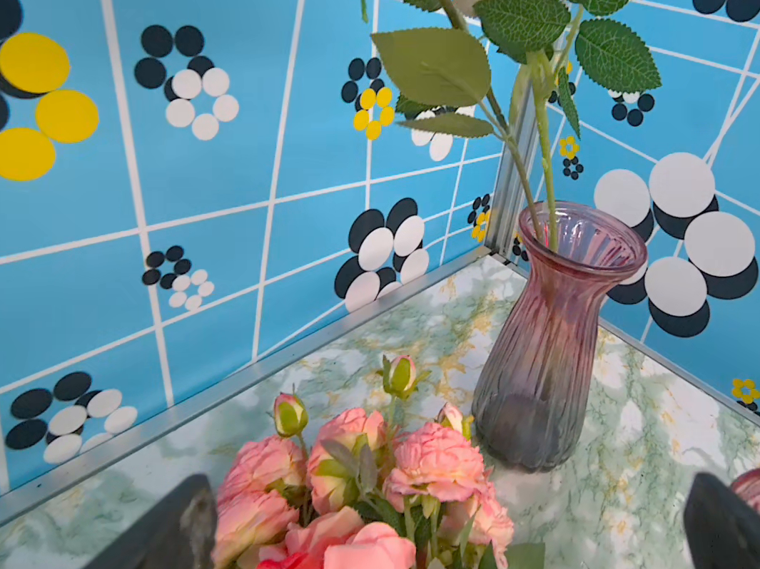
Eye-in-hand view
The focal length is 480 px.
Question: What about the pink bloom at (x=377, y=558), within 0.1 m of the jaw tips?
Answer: no

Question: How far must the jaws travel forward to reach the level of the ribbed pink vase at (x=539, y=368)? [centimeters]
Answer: 24.3

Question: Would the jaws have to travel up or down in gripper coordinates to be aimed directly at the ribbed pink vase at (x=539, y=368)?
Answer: down

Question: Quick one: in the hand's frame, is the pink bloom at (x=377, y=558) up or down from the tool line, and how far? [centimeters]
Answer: 19.1 down

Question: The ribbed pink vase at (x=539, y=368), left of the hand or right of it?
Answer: right

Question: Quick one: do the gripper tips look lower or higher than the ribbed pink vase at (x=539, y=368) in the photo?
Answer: lower

